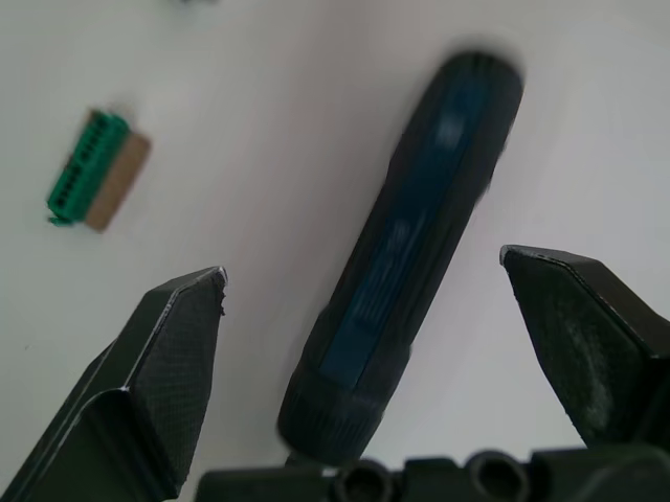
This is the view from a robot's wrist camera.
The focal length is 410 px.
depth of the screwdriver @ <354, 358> It's about 14.4 centimeters away.
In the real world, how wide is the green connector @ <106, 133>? roughly 1.6 centimeters
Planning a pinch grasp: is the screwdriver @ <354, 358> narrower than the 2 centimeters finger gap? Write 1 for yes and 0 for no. 0
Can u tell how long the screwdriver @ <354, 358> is It measures roughly 16.1 centimeters.
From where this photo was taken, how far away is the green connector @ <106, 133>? Close to 15.8 centimeters.
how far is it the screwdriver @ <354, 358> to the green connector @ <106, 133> I'd say 12.7 centimeters.
